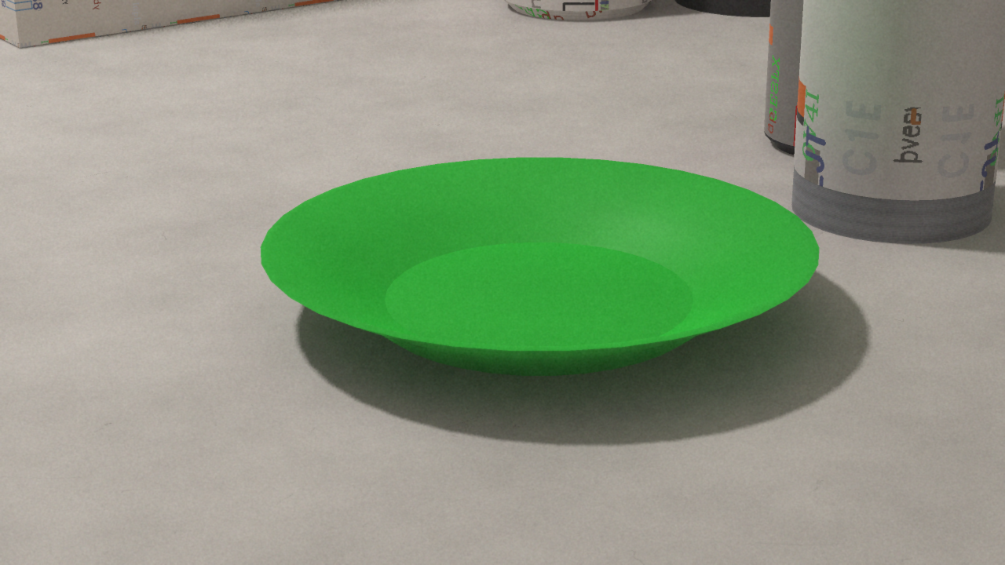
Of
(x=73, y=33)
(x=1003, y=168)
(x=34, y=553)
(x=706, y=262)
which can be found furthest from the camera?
(x=73, y=33)

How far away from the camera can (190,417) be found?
1.388ft

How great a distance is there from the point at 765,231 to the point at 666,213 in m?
0.041

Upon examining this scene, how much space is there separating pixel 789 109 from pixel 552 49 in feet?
0.648

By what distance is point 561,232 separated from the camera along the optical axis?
20.98 inches

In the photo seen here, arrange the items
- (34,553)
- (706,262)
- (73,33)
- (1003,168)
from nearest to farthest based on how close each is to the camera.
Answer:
(34,553)
(706,262)
(1003,168)
(73,33)

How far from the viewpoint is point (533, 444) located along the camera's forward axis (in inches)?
16.04

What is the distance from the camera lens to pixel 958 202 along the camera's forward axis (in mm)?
536

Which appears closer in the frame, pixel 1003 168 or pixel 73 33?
pixel 1003 168

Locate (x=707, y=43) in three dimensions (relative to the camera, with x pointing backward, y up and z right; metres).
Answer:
(-0.802, 0.116, 0.099)

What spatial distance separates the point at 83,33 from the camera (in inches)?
32.18

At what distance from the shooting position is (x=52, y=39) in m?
0.809

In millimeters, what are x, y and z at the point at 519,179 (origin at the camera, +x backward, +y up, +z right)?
(-549, 34, 6)

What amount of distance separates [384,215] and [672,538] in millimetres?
193

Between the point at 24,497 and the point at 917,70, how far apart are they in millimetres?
299

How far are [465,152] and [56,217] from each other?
6.21 inches

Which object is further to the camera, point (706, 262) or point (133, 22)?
point (133, 22)

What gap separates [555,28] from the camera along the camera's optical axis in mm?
834

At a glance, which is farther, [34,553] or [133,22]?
[133,22]

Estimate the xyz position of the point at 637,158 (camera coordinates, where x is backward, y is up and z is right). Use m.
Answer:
(-0.628, 0.047, 0.051)

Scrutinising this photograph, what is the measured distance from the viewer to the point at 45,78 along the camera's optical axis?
0.747 m

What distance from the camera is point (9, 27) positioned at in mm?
806

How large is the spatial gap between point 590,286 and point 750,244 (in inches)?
1.96
